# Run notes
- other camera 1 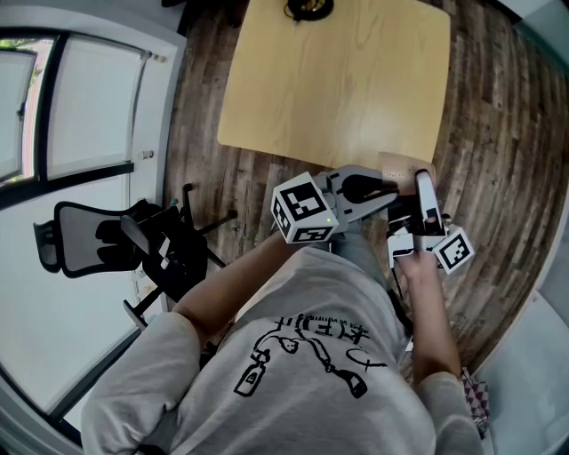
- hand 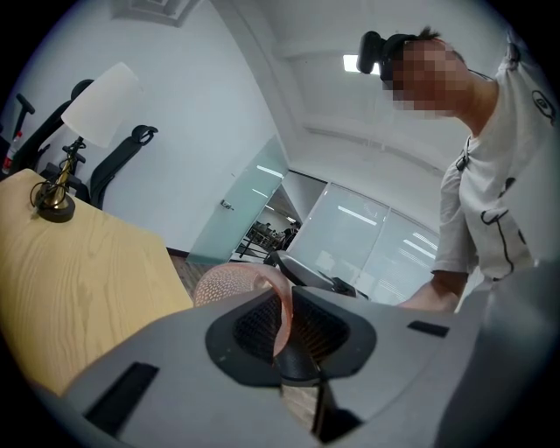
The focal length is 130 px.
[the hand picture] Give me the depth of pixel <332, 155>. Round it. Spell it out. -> two hundred thirty-five centimetres
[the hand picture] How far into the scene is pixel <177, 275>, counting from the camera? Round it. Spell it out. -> thirty-four centimetres
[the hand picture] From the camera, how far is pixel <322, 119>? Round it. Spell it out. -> two hundred eighteen centimetres
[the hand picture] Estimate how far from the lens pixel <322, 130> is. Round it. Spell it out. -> two hundred thirty-six centimetres
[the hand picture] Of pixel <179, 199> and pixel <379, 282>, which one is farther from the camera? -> pixel <379, 282>
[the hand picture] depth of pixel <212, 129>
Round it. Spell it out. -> one hundred nineteen centimetres
